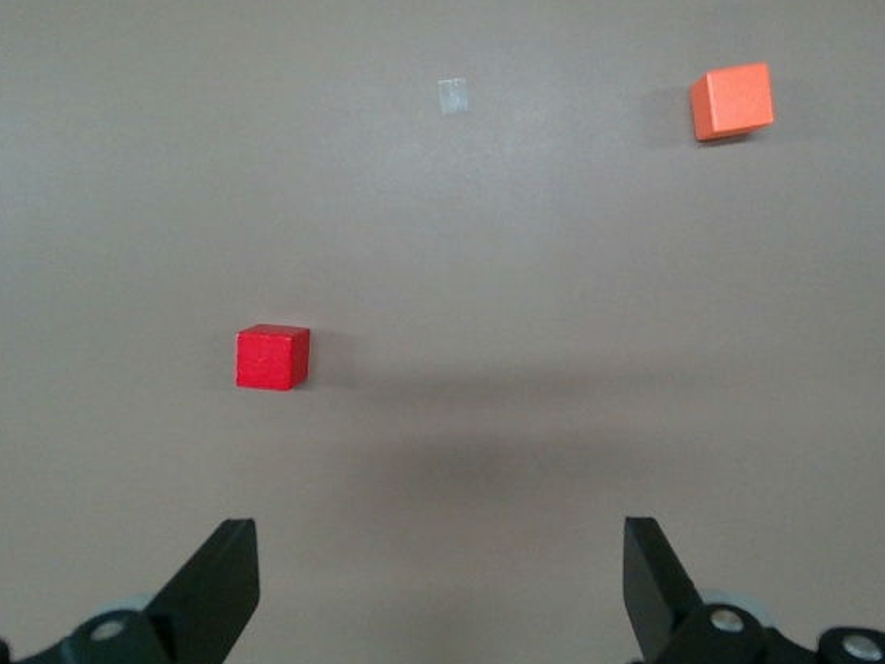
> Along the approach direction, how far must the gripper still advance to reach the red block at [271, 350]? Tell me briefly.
About 14.0 in.
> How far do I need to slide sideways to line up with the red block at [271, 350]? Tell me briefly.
Around 6.5 in to the left.
